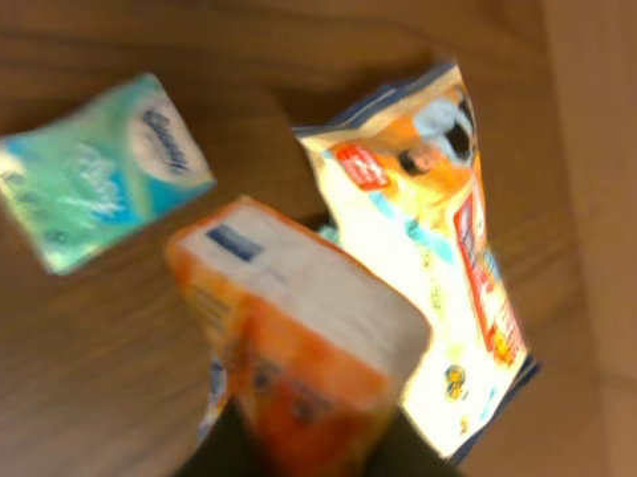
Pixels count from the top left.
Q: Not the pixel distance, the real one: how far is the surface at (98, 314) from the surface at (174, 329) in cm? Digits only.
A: 3.5
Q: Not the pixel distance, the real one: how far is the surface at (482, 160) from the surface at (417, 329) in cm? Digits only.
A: 27.4
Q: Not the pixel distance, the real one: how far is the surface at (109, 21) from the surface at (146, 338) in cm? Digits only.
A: 14.7
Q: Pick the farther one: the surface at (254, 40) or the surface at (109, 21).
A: surface at (254, 40)
